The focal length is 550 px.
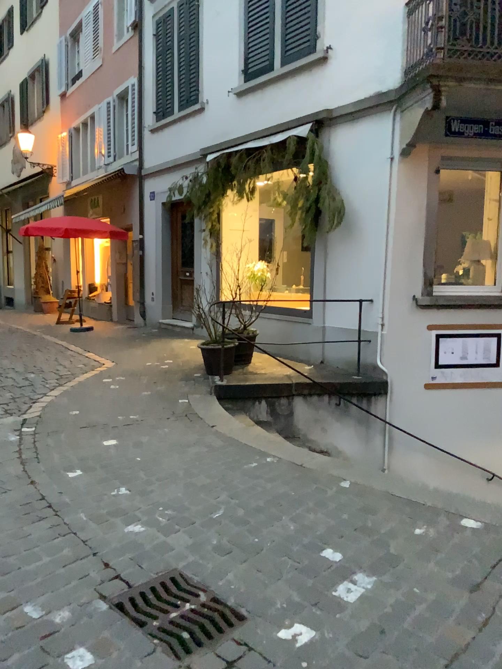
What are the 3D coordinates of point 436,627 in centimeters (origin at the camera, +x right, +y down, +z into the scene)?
(72, 116, 213)

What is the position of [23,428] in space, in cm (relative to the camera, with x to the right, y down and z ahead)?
(-182, 82, 445)

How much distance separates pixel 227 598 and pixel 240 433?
82.0 inches

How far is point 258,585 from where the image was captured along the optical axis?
244cm

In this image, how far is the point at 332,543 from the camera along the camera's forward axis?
2738 mm

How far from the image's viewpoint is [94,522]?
2.94m

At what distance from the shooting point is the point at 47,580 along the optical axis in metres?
2.42

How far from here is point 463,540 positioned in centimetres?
273

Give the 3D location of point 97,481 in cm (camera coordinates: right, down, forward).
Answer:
(-96, 96, 347)

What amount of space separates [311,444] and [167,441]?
3.57ft

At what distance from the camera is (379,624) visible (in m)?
2.17

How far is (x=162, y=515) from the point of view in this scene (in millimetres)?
3035

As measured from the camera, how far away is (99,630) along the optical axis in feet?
6.98

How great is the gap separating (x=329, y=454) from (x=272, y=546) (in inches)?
51.5

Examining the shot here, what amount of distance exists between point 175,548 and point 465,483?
1770 mm

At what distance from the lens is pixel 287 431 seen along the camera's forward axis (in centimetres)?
447
